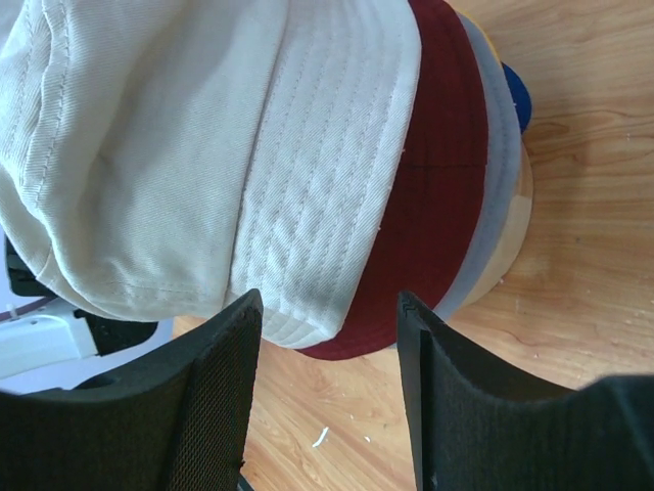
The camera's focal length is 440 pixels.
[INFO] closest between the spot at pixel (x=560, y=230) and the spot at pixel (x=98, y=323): spot at pixel (x=560, y=230)
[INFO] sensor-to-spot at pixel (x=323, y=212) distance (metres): 0.154
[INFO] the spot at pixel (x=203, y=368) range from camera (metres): 0.086
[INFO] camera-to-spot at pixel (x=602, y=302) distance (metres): 0.222
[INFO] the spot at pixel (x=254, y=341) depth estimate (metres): 0.131
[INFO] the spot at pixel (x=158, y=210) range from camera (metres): 0.164
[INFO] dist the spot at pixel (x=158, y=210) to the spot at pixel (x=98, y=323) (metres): 0.345
